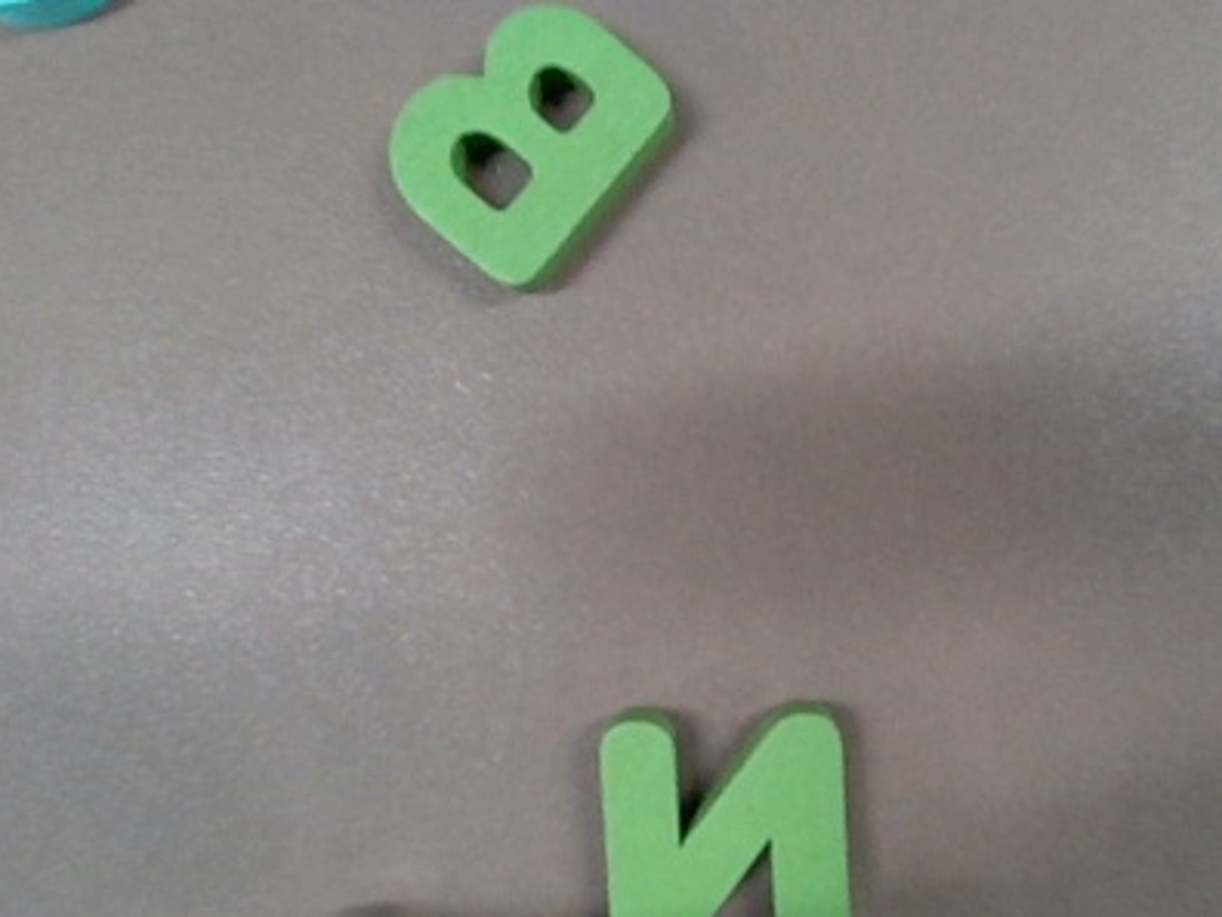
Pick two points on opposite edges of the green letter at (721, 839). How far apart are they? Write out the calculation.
Real size ≈ 2.9 cm
Endpoints: (608, 844), (845, 834)
Apparent size = √((845 - 608)² + (844 - 834)²) = 237 px
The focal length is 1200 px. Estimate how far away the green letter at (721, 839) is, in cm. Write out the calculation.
Distance from the camera = focal length × real size / apparent size = 1200 × 2.9 / 237 = 14.7 cm
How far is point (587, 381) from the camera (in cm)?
15.2
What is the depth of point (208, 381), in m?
0.151
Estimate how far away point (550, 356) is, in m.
0.151
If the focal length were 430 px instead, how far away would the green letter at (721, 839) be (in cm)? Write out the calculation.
Distance from the camera = focal length × real size / apparent size = 430 × 2.9 / 237 = 5.3 cm
